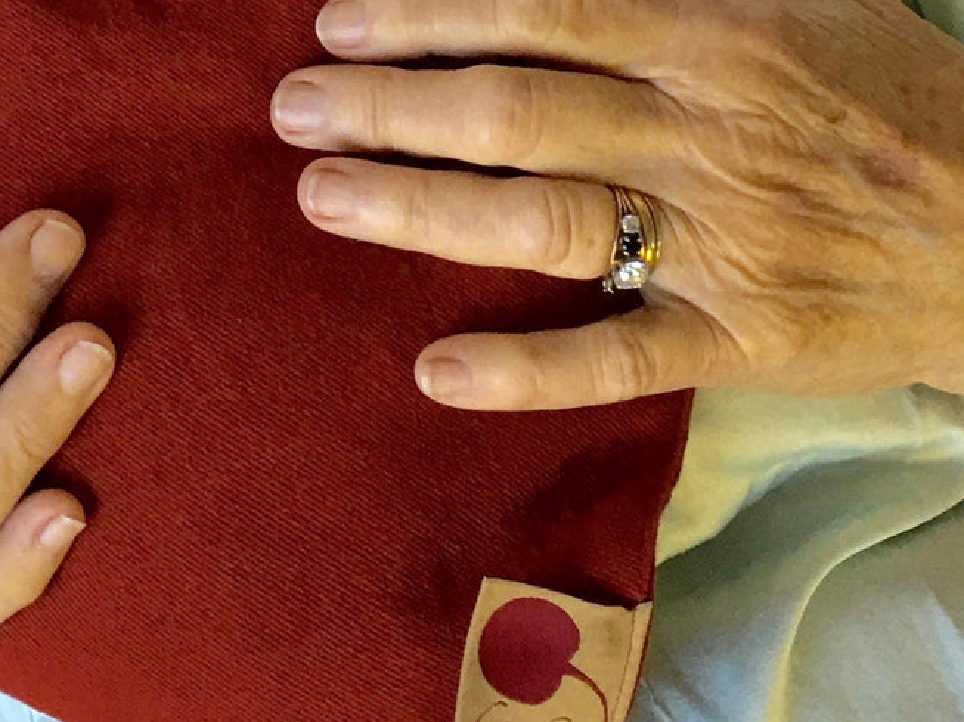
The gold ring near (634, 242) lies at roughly 0.412 meters from the camera.
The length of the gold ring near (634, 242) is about 0.020 meters.
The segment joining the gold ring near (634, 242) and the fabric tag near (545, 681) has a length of 0.091 meters.
